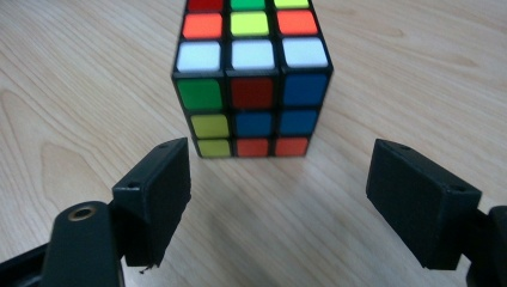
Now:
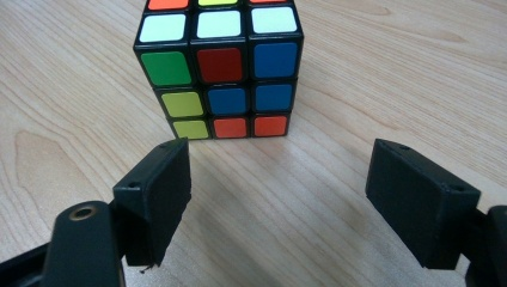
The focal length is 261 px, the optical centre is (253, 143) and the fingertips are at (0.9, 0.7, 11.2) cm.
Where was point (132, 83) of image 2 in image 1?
[153, 98]
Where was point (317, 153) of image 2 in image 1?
[333, 173]
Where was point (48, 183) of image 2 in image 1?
[74, 196]
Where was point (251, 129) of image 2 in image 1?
[272, 150]
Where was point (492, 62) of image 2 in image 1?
[503, 88]
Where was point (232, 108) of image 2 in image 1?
[257, 130]
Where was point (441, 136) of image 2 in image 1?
[455, 161]
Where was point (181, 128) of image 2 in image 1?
[204, 147]
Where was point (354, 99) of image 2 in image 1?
[370, 121]
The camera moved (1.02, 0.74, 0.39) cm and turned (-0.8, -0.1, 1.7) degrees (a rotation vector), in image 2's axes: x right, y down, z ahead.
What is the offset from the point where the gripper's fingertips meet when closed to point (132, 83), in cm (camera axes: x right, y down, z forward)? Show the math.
In image 1: (153, 98)
Lens distortion: small
Corrected for the turn = (153, 98) rotated by (0.8, 0.1, -1.7) degrees = (152, 97)
Parallax in x = 152 - 132 = 20 px
Pixels from centre = 152 - 253 = -101 px
Depth = (focal length * move right - pixels from centre * move ahead) / parallax = (261 * 1.02 - (-101) * 0.39) / 20 = (266.22 - (-39.39)) / 20 = 305.61 / 20 = 15.3 cm
Right of the camera = (x - centre x) * depth / focal length = (132 - 253) * 15.3 / 261 = -7.1 cm
Down from the camera = (y - centre y) * depth / focal length = (83 - 143) * 15.3 / 261 = -3.5 cm
From the fingertips = (right, down, depth) - fingertips = (-7.1, -3.5, 15.3) - (0.9, 0.7, 11.2) = (-8.0, -4.2, 4.1) cm
Is that point where the fingertips would close? no
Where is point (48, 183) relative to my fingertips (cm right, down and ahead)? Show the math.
In image 1: (74, 196)
Lens distortion: small
Corrected for the turn = (74, 196) rotated by (0.8, 0.1, -1.7) degrees = (77, 197)
Parallax in x = 77 - 48 = 29 px
Pixels from centre = 77 - 253 = -176 px
Depth = (focal length * move right - pixels from centre * move ahead) / parallax = (261 * 1.02 - (-176) * 0.39) / 29 = (266.22 - (-68.64)) / 29 = 334.86 / 29 = 11.5 cm
Right of the camera = (x - centre x) * depth / focal length = (48 - 253) * 11.5 / 261 = -9.0 cm
Down from the camera = (y - centre y) * depth / focal length = (183 - 143) * 11.5 / 261 = 1.8 cm
From the fingertips = (right, down, depth) - fingertips = (-9.0, 1.8, 11.5) - (0.9, 0.7, 11.2) = (-9.9, 1.1, 0.3) cm
Is that point where the fingertips would close? no
